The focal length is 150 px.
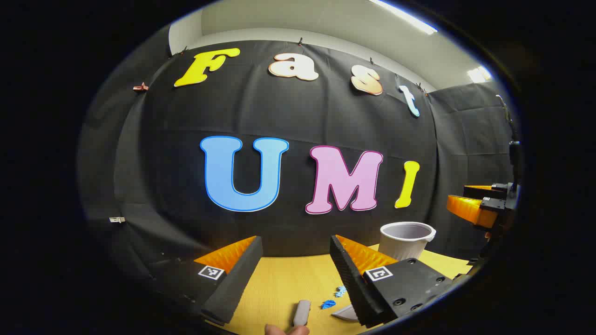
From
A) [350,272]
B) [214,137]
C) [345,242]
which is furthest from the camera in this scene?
[214,137]

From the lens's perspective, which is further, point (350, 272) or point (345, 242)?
point (345, 242)

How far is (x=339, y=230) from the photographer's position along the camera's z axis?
56.5cm

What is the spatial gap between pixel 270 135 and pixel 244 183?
19.1 cm

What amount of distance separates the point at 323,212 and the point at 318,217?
0.03 m

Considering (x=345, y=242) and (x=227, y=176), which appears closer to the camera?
(x=345, y=242)

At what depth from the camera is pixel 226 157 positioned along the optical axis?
0.41 m

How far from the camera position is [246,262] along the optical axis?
0.09 m

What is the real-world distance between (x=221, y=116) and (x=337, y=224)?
621mm

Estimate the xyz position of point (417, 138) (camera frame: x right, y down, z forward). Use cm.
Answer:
(63.9, -19.2, 58.8)

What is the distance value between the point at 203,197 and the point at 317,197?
1.297 feet

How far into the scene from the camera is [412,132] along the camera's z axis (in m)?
0.58

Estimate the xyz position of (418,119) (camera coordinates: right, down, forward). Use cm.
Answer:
(67.6, -32.2, 58.2)

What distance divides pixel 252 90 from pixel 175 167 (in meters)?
0.40

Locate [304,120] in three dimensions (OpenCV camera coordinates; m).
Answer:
(0.024, -0.188, 0.464)

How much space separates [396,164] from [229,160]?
0.68m

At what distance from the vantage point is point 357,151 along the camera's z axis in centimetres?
52.0

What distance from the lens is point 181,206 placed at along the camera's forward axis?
0.41 meters

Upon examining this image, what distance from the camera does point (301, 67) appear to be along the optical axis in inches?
17.45

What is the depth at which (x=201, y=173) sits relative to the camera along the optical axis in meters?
0.41

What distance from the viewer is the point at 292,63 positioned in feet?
1.43

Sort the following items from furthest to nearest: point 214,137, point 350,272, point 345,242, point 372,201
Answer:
point 372,201 > point 214,137 > point 345,242 > point 350,272

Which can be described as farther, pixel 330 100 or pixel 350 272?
pixel 330 100
